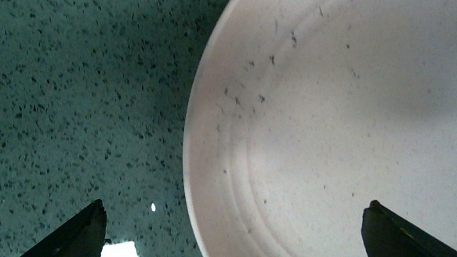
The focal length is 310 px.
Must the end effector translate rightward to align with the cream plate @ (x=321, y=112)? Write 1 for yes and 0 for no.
1

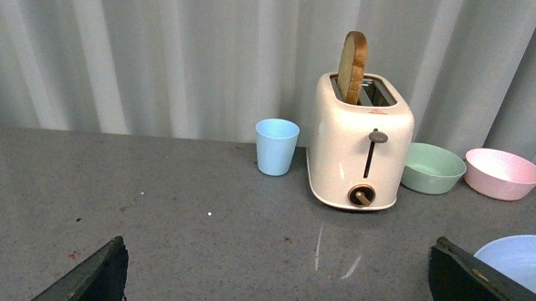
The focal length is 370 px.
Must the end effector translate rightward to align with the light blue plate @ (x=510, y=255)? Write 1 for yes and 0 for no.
1

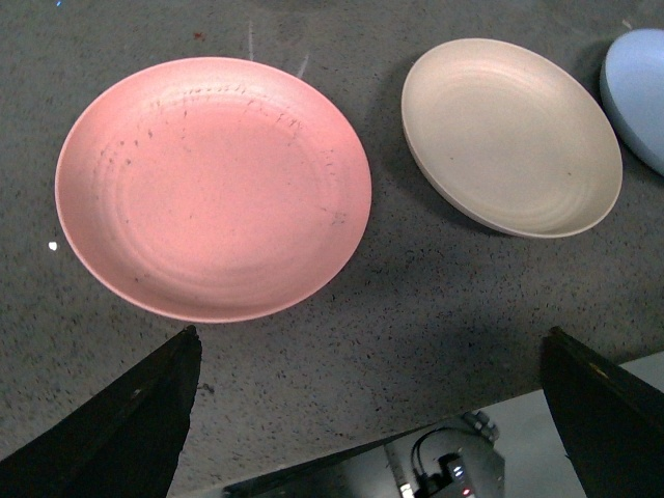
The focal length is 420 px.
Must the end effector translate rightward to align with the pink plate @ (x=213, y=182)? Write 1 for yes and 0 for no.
0

